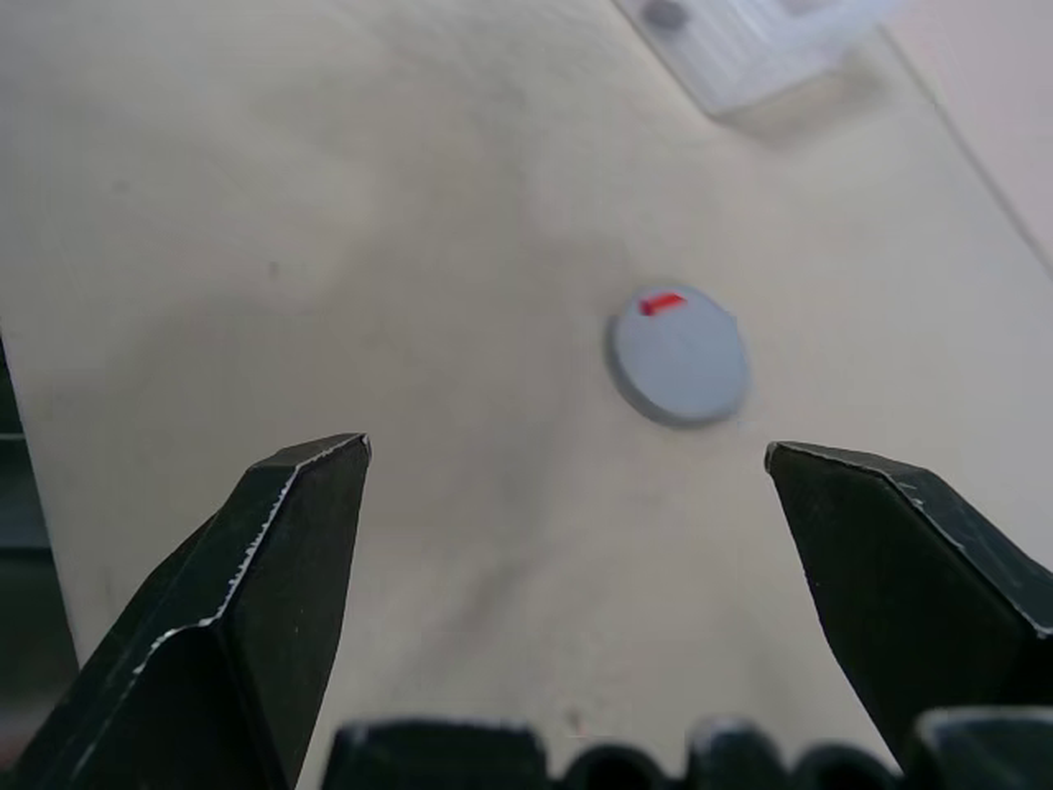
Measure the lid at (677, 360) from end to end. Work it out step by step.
True span ≈ 5.1 cm
Endpoints: (659, 287), (695, 427)
Span in pixels = √((695 - 659)² + (427 - 287)²) = 145 px
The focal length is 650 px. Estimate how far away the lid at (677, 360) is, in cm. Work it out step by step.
Distance from the camera = focal length × true span / span in pixels = 650 × 5.1 / 145 = 22.9 cm
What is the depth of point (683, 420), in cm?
21.0
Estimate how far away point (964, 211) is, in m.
0.301
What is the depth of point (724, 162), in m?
0.268
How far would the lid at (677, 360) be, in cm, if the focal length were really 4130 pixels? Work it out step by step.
Distance from the camera = focal length × true span / span in pixels = 4130 × 5.1 / 145 = 145.3 cm
